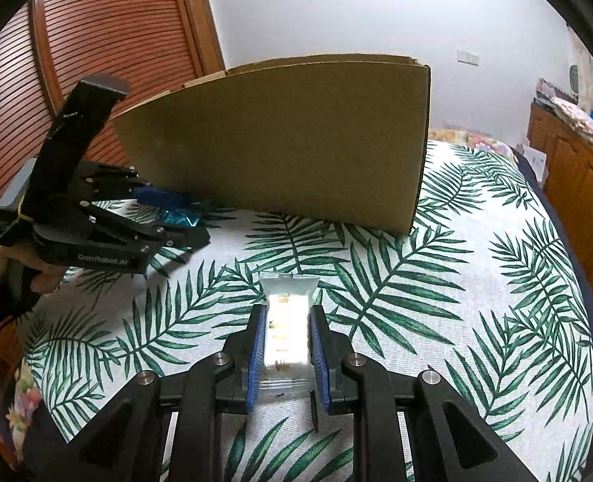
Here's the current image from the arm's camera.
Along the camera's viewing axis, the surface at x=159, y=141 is 19.6 cm out.
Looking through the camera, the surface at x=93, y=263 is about 10.8 cm away.
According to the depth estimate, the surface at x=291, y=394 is 10.8 cm from the camera.
